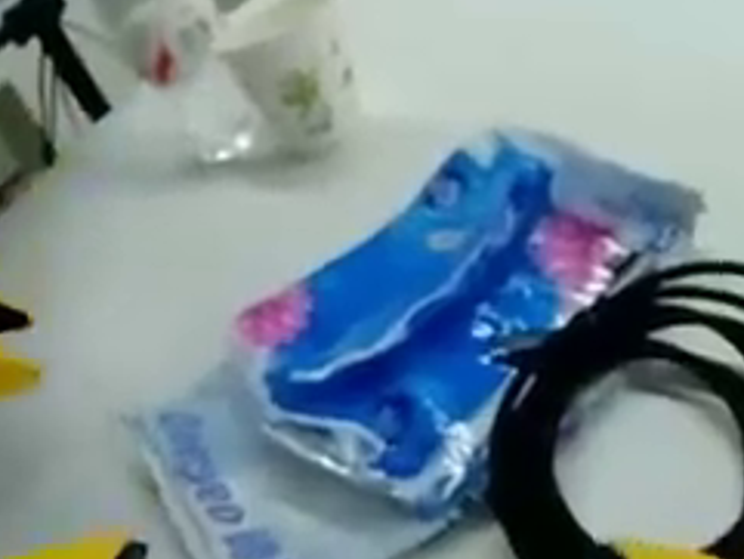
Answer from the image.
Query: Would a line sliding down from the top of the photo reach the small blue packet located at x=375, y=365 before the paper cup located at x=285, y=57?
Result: No.
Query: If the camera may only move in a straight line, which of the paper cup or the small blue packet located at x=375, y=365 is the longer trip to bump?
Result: The paper cup.
